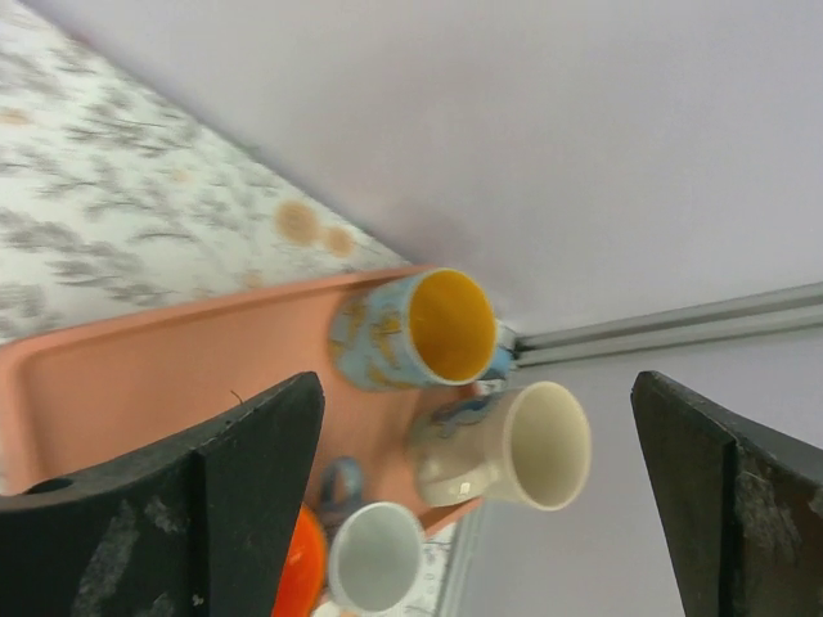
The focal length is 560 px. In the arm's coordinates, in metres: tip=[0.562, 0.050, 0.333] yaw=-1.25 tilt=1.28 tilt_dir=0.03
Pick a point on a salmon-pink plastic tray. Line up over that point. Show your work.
Salmon-pink plastic tray: pixel (104, 384)
Spot straight below the gripper: (164, 441)
Gap right in the image ≈ -0.043 m
Gap up in the image ≈ 0.032 m
Image right, in the arm's axes = (cos(yaw), sin(yaw)) = (cos(-1.25), sin(-1.25)) = (0.315, -0.949)
Image up, in the arm's axes = (-sin(yaw), cos(yaw)) = (0.949, 0.315)
Move = gap right · image right + gap up · image up = -0.043 · (0.315, -0.949) + 0.032 · (0.949, 0.315) = (0.017, 0.051) m
Goal = tip + move = (0.562, 0.050) + (0.017, 0.051) = (0.579, 0.101) m
Distance to move = √(0.017² + 0.051²) = 0.054 m
Lined up before the move (within 0.02 m)? 0.054 ≥ 0.02, so no
